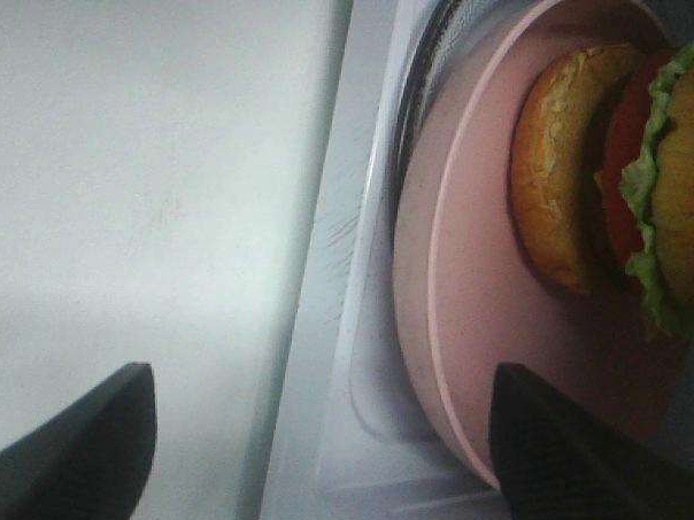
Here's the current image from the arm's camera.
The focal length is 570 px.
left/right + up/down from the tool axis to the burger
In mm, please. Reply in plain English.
To face the burger head-on, the hand should translate 105 millimeters to the right and 31 millimeters up.
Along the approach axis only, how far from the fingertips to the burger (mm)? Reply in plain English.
Measured along the approach axis, the fingertips are short of the burger by 111 millimeters.
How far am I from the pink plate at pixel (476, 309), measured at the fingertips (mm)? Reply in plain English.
The gap from the gripper tips to the pink plate is around 126 millimeters.
